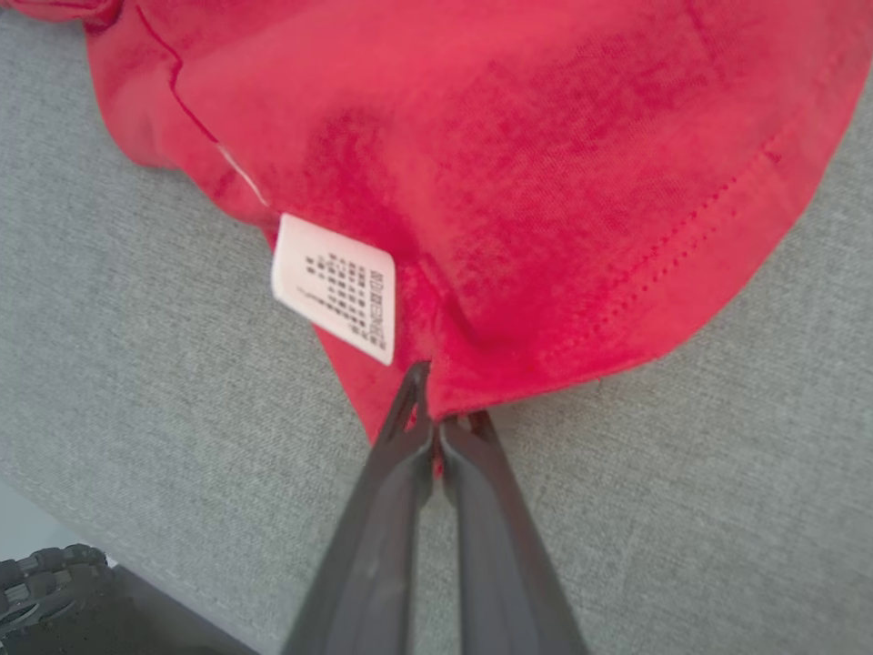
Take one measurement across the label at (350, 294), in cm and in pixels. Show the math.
True size ≈ 2.6 cm
Edges: (272, 264), (395, 312)
Size in pixels = √((395 - 272)² + (312 - 264)²) = 132 px
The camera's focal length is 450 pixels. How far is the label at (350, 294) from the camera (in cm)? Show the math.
Depth = focal length · true size / size in pixels = 450 · 2.6 / 132 = 8.9 cm
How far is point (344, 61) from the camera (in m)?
0.081
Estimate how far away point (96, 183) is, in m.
0.137
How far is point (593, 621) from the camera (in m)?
0.102
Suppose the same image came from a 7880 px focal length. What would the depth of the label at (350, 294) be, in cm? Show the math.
Depth = focal length · true size / size in pixels = 7880 · 2.6 / 132 = 155.2 cm
